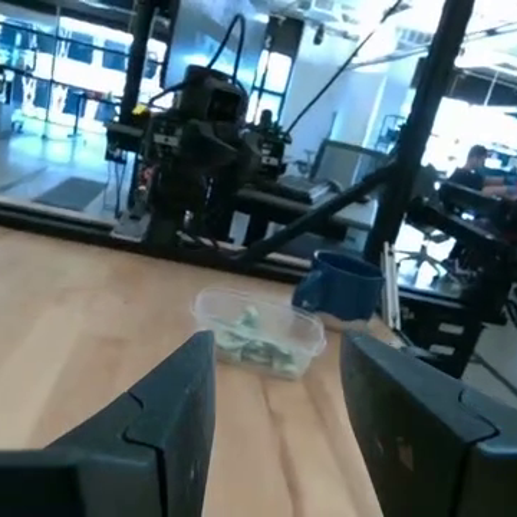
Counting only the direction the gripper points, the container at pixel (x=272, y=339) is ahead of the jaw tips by 13.0 inches.
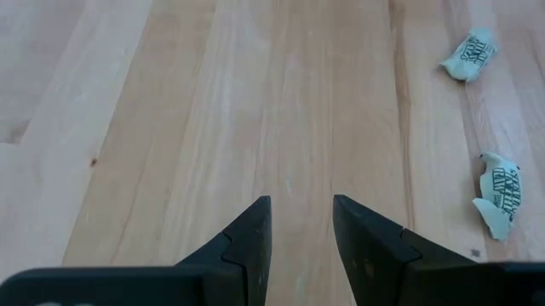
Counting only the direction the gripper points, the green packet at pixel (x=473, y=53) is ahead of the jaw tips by 4.8 inches.
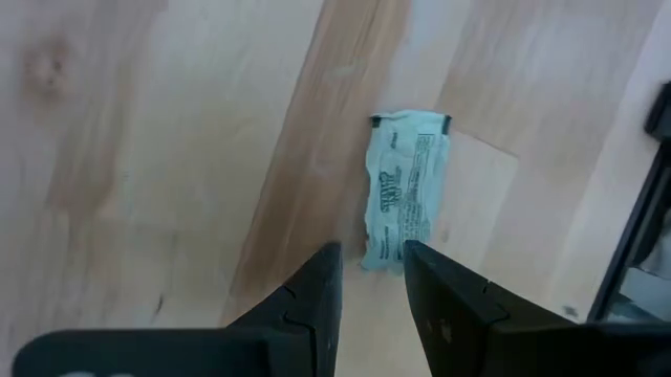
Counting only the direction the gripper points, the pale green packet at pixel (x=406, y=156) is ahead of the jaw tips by 0.5 inches.
